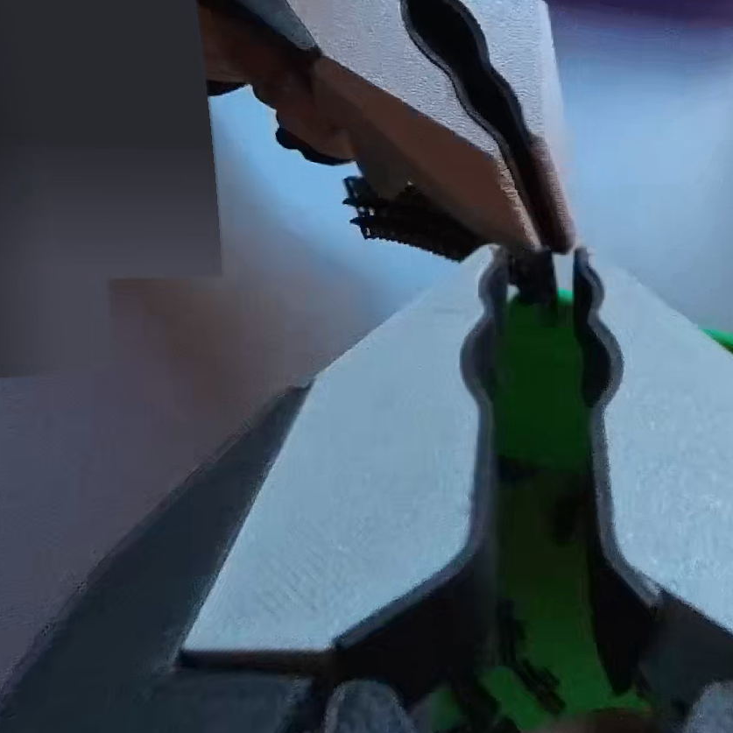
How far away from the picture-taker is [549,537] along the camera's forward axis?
26.9cm

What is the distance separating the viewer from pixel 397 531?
7.8 centimetres

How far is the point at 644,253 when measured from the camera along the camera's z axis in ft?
1.091

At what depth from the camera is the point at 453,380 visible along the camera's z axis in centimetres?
9.7

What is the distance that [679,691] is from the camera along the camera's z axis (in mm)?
67

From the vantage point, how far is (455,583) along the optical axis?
71 millimetres
